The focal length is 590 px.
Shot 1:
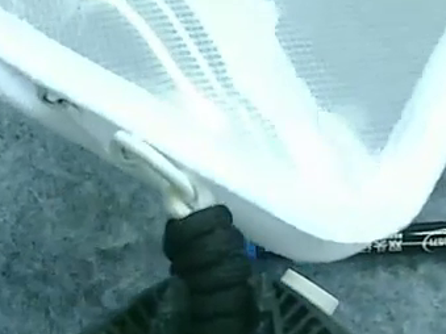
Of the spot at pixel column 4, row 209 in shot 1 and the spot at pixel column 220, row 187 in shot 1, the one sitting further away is the spot at pixel column 4, row 209 in shot 1.
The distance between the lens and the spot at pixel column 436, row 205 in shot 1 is 8 inches.
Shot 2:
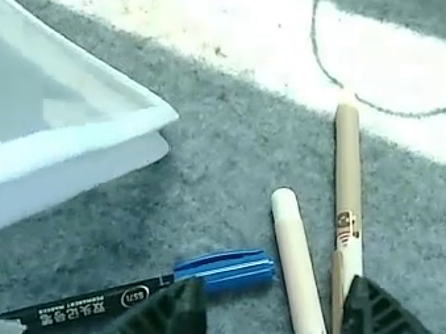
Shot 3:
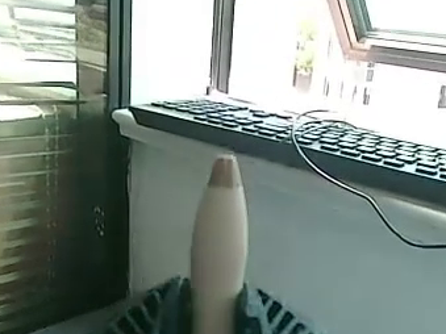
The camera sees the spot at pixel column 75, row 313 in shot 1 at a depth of 8 inches.
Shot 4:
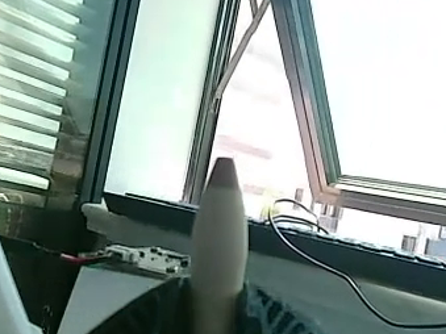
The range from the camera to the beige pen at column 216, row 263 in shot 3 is 5 inches.
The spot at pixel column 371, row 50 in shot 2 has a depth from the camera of 12 inches.
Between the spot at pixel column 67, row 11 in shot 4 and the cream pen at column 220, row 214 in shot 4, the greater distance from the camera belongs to the spot at pixel column 67, row 11 in shot 4.
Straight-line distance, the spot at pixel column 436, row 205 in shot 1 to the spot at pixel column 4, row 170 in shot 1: 6 inches.
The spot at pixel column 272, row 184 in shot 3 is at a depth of 22 inches.
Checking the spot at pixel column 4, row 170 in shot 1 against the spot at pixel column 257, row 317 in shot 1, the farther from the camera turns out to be the spot at pixel column 4, row 170 in shot 1.
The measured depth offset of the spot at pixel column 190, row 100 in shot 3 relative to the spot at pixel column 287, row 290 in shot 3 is 4 inches.
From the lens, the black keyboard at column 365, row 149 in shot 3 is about 20 inches away.
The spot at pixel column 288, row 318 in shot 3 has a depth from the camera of 4 inches.
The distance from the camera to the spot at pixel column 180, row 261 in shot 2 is 10 inches.
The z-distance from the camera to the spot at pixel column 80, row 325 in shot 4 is 7 inches.
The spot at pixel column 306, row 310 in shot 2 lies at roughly 9 inches from the camera.
